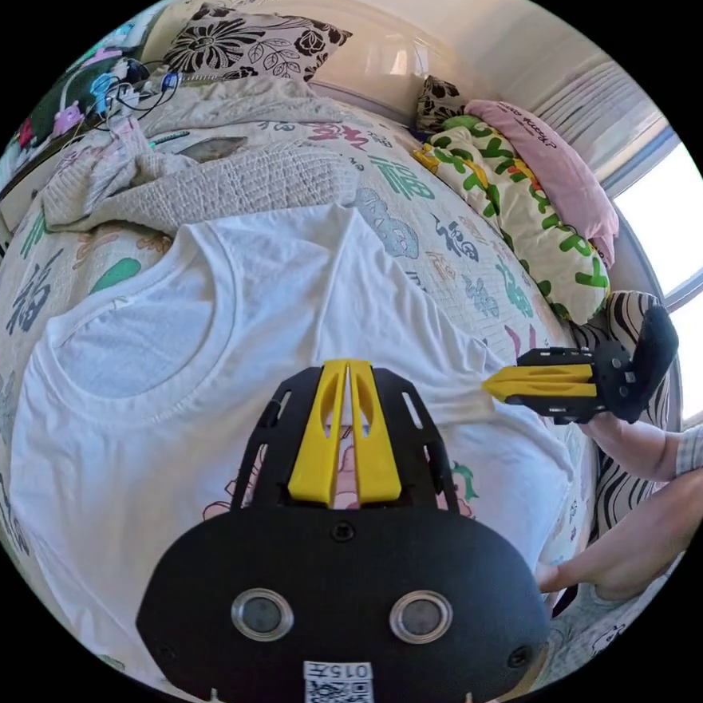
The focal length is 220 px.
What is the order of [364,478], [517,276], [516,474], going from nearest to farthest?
[364,478]
[516,474]
[517,276]

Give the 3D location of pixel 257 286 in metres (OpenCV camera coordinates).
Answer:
(-0.079, -0.055, 0.174)

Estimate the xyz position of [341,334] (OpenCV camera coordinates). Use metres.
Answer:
(-0.009, -0.015, 0.195)

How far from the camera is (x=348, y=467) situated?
15.5 centimetres

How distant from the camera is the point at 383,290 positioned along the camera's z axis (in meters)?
0.23

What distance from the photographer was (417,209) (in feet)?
1.15

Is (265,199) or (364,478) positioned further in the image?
(265,199)

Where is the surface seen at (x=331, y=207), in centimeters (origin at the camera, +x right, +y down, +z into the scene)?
(-2.1, -15.4, 20.9)

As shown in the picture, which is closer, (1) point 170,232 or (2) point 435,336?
(1) point 170,232

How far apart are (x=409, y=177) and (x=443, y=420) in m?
0.49

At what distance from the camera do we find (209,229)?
15.5 cm

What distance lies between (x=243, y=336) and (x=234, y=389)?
4.2cm

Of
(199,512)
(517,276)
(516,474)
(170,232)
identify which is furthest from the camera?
(517,276)

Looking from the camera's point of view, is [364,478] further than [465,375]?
No

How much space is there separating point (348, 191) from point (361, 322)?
17.0 centimetres

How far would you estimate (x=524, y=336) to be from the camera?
1.146 feet

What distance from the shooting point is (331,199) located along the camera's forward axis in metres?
0.21

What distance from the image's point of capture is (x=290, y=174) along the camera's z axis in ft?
0.60

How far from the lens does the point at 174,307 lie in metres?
0.14

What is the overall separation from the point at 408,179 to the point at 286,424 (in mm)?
524

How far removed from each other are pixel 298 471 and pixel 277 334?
12.9cm

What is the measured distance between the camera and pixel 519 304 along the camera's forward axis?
0.39 meters

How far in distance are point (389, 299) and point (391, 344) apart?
0.05 m
